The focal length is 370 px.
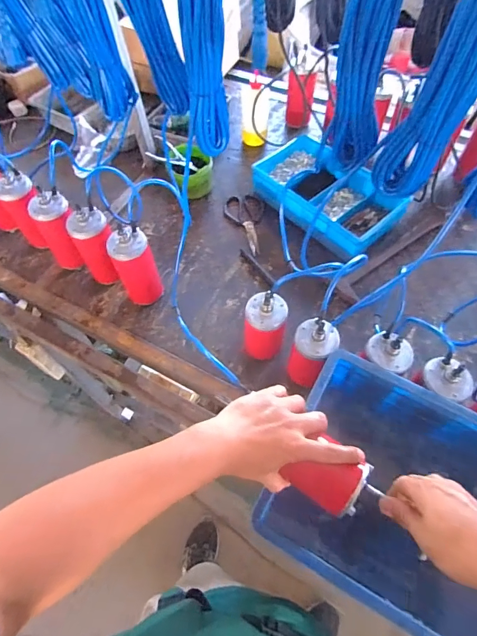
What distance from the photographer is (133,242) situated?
0.69m

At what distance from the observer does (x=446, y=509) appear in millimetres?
363

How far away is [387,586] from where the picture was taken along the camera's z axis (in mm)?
561

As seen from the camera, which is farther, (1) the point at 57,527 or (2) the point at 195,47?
(2) the point at 195,47

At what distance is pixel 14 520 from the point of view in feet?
1.01

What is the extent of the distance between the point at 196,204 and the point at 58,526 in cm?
80.7

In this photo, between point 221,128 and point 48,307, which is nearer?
point 221,128

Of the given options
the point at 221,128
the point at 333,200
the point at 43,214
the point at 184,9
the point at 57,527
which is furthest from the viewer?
the point at 333,200

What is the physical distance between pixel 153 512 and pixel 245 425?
13.0cm

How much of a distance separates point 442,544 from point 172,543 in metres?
1.04

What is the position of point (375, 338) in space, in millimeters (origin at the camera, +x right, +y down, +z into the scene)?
(226, 33, 620)

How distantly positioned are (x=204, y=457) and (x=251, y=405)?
8.5 cm

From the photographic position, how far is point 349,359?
602 millimetres

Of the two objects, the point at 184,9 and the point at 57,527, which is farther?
the point at 184,9

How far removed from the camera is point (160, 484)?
0.38 m

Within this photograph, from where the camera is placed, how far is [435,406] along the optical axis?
0.56 m

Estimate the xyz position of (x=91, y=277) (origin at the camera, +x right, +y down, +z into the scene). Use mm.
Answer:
(-338, -93, 858)

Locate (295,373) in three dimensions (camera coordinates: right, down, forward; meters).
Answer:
(0.108, 0.106, 0.721)

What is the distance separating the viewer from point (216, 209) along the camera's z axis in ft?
3.15

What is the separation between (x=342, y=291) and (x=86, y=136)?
808 mm

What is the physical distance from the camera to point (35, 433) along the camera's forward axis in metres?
1.49

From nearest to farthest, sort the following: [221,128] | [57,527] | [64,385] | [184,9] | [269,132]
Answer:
1. [57,527]
2. [184,9]
3. [221,128]
4. [269,132]
5. [64,385]

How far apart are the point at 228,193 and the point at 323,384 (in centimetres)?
59.9
